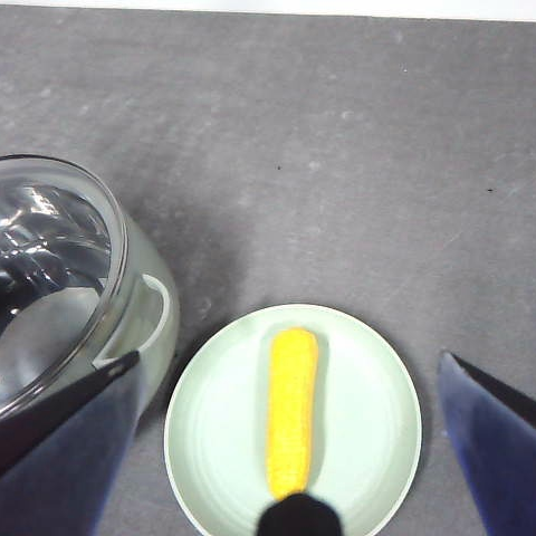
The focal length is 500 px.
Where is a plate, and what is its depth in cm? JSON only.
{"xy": [367, 418], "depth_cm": 40.5}
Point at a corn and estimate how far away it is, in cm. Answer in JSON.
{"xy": [294, 352], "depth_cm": 40.4}
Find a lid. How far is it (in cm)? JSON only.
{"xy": [26, 233], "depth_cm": 45.4}
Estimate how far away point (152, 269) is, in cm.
38.6
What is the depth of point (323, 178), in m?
0.552
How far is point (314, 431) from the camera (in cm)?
40.6
